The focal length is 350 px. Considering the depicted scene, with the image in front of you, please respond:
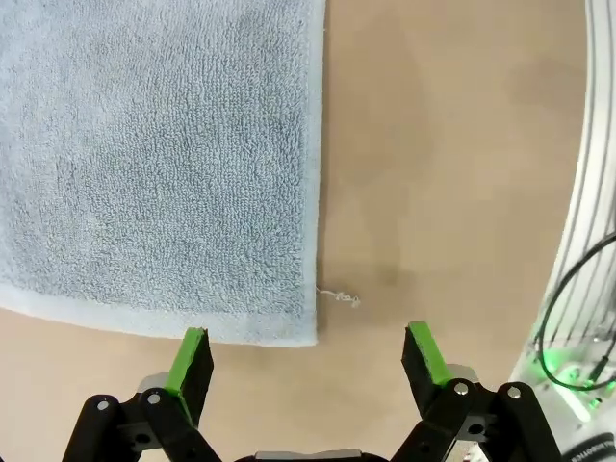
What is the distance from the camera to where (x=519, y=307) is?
6.47 inches

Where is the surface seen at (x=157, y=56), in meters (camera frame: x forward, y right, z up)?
(0.126, -0.063, 0.077)

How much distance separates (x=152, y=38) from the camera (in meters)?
0.122

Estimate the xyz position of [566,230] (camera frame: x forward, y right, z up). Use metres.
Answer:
(0.292, 0.270, 0.008)

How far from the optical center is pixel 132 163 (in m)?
0.143

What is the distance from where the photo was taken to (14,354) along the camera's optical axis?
198 mm

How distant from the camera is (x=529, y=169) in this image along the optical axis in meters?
0.138

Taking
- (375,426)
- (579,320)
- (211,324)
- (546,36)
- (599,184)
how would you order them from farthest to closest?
1. (579,320)
2. (599,184)
3. (375,426)
4. (211,324)
5. (546,36)

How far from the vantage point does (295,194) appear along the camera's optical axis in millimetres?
146

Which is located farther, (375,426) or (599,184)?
(599,184)

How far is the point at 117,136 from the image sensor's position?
0.138m

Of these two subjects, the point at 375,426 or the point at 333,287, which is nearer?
the point at 333,287

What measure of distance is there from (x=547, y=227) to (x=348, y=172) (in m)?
0.106

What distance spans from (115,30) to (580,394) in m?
0.545

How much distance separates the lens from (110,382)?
0.642 feet

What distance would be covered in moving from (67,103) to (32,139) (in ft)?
0.105

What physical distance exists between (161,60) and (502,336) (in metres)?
0.222

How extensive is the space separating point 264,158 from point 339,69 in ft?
0.156

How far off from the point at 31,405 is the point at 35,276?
16.8 centimetres

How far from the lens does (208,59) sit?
0.414 feet

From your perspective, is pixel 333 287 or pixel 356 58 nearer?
pixel 356 58

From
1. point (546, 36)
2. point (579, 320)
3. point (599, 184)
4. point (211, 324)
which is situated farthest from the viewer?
point (579, 320)

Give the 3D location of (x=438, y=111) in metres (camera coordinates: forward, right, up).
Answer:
(0.131, 0.055, 0.053)
